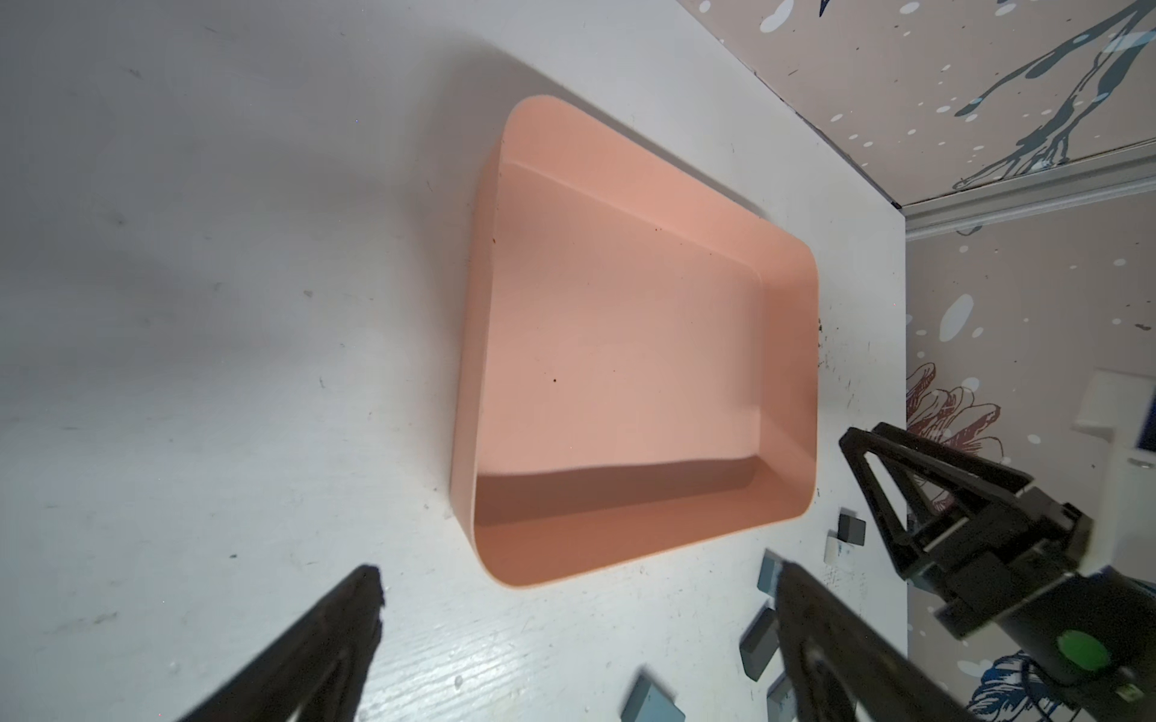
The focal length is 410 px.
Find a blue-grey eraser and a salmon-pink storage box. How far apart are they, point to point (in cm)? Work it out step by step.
Blue-grey eraser: pixel (652, 700), depth ≈ 23.7 cm
Salmon-pink storage box: pixel (640, 384), depth ≈ 24.9 cm
Difference across the image ≈ 17.3 cm
Depth difference = 24.9 - 23.7 = 1.2 cm
Straight-line distance = sqrt(difference across the image^2 + depth difference^2) = sqrt(17.3^2 + 1.2^2) = 17.3 cm
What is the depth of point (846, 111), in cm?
43.5
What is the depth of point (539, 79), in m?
0.22
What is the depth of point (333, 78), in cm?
15.8
